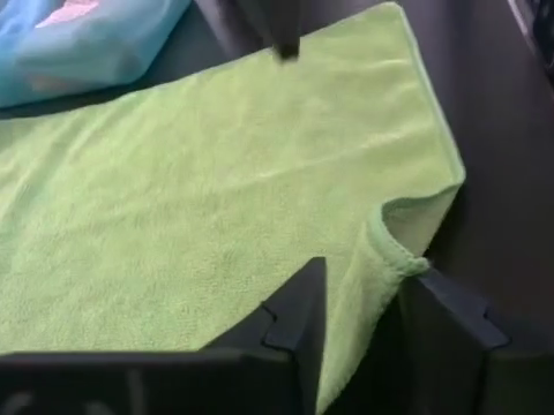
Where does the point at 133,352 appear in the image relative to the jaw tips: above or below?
Below.
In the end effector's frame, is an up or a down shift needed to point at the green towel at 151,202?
Down.
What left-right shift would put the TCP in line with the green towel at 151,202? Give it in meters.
Left: 0.129 meters.
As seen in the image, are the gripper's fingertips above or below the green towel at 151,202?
Below.
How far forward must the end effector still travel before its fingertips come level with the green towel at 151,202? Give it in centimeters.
13.6 centimeters.
